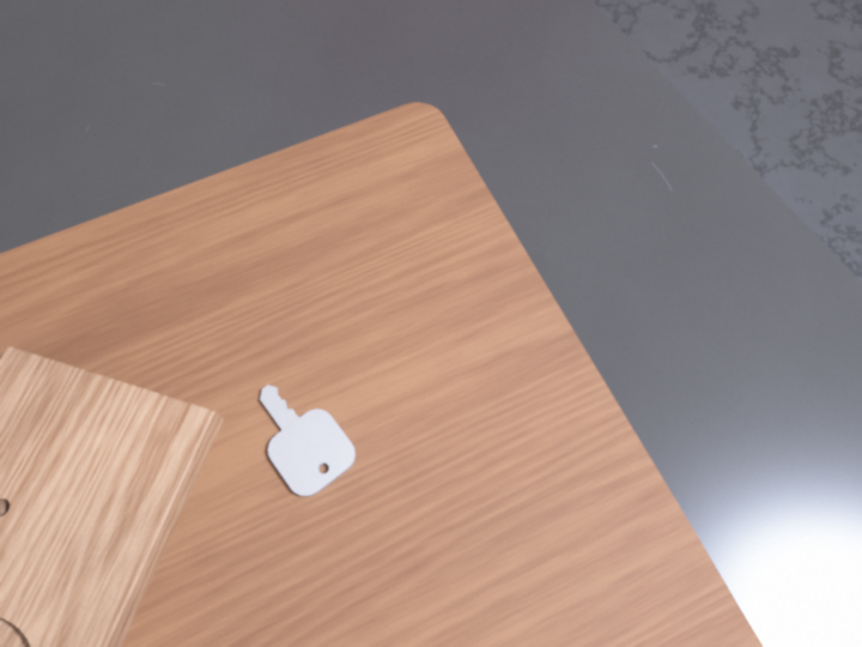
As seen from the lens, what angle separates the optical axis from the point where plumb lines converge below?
24°
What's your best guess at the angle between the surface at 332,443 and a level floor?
0°
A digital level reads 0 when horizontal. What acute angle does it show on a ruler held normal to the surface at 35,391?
90°
